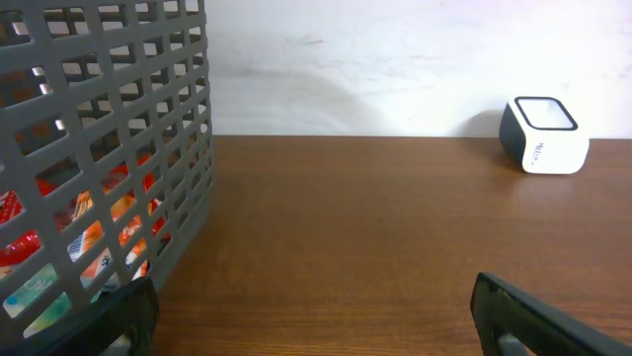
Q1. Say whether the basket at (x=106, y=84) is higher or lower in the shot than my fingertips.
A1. higher

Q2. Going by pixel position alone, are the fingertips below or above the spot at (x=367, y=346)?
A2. above

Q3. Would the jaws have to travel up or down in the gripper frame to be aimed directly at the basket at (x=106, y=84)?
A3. up

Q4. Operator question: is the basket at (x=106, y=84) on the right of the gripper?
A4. no

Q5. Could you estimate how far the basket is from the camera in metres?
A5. 0.192 meters

